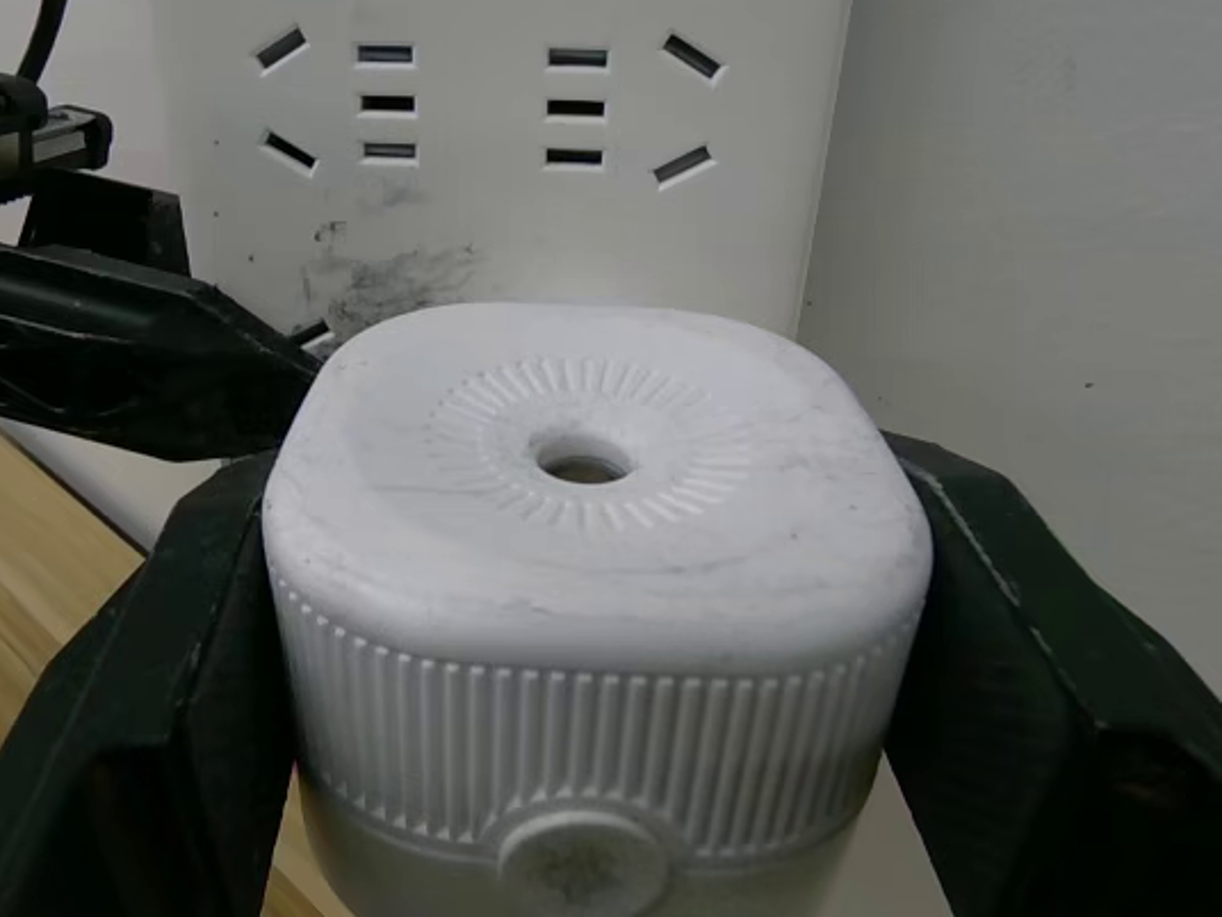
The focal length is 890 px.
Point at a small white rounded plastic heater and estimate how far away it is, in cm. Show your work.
Pixel: (600, 553)
Endpoints: (279, 611), (917, 611)
Span in pixels = 917 - 279 = 638 px
True span ~ 4.9 cm
Depth = focal length * true span / span in pixels = 890 * 4.9 / 638 = 6.8 cm
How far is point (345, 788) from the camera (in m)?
0.07
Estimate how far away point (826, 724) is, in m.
0.06
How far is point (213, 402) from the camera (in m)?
0.12
